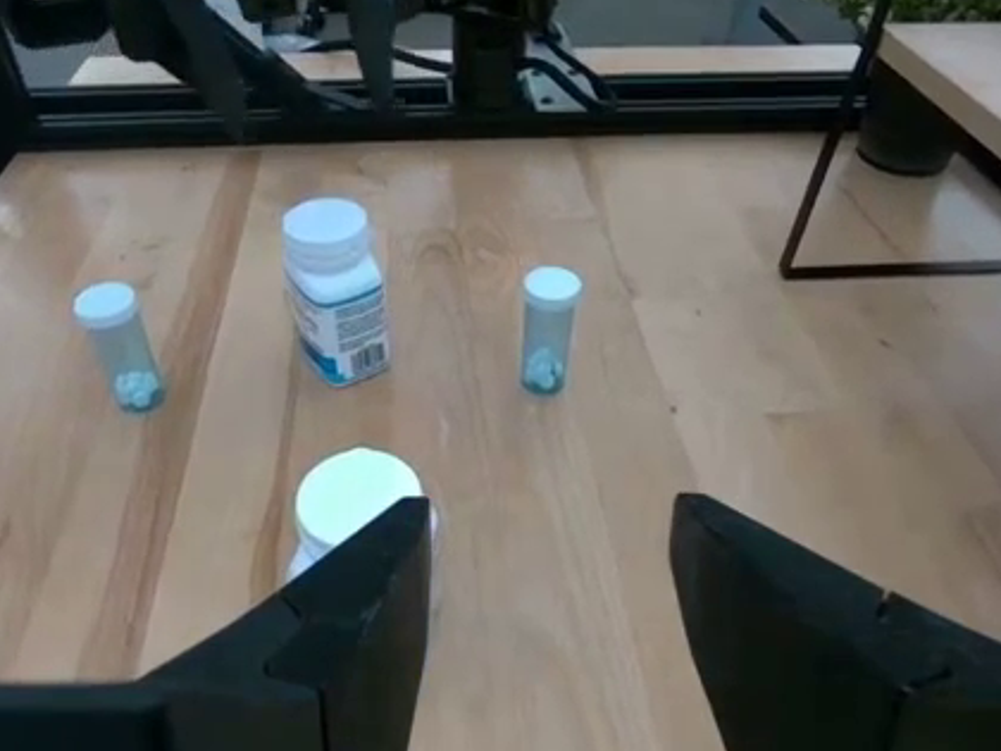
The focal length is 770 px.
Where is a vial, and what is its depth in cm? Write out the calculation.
Location: (108, 318)
Endpoints: (95, 284), (154, 409)
Size in pixels = sqrt((154 - 95)**2 + (409 - 284)**2) = 138 px
Real size ~ 6.7 cm
Depth = focal length * real size / size in pixels = 770 * 6.7 / 138 = 37.4 cm
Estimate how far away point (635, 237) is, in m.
0.500
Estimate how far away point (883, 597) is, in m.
0.074
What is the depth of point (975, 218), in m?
0.524
